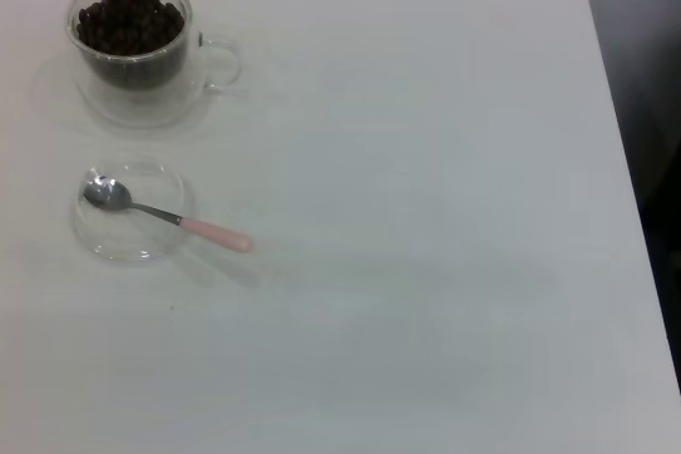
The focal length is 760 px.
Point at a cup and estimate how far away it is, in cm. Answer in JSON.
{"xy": [143, 90], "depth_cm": 56.7}
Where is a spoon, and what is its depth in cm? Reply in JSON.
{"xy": [104, 191], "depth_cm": 55.5}
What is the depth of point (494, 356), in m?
0.51
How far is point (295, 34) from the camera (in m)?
0.65
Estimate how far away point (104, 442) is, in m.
0.47
